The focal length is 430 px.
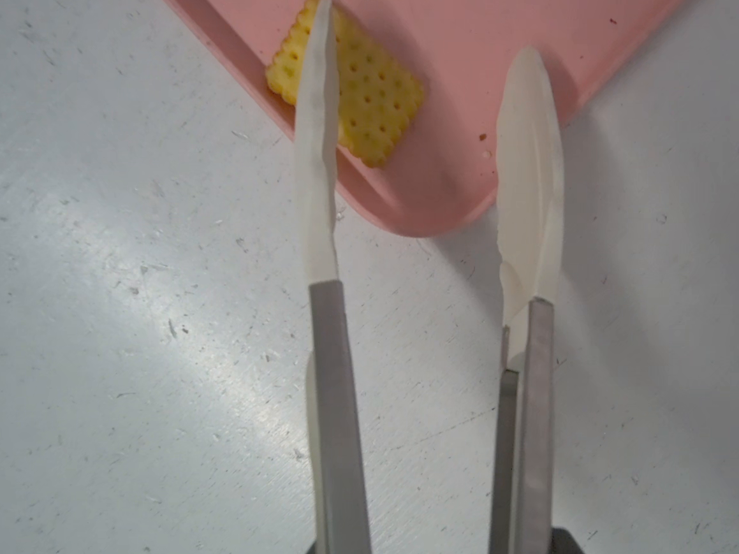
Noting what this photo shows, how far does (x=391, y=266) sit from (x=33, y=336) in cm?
13.7

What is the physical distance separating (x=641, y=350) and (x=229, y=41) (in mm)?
197

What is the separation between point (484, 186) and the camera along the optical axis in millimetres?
164

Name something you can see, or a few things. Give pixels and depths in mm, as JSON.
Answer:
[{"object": "square yellow cookie", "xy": [378, 96], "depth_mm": 153}]

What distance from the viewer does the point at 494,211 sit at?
0.544 ft

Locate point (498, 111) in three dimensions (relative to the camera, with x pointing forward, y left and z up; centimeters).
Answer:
(16.1, -4.9, 5.7)

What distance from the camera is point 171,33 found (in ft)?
0.530

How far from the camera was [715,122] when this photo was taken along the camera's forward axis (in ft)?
0.550

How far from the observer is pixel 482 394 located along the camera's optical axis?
174 millimetres

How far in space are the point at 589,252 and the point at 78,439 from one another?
216mm

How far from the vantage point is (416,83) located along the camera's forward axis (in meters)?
0.155

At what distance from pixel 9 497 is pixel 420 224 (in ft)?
0.627

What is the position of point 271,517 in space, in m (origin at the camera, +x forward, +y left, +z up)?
(0.178, 0.041, -0.096)

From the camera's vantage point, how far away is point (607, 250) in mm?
171

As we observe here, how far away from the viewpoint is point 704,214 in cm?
17.1

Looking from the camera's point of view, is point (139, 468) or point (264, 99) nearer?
point (264, 99)

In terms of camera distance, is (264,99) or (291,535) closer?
(264,99)
